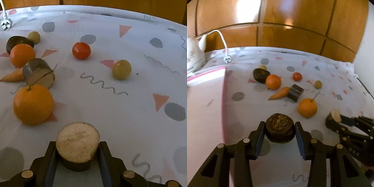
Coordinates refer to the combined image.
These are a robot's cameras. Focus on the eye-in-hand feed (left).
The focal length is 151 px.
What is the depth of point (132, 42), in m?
0.264
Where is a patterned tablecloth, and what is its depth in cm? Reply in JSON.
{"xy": [166, 52], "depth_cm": 24.3}
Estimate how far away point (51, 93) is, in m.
0.180
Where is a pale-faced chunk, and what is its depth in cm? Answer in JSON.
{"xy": [77, 146], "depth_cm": 10.6}
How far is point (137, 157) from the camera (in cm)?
12.3
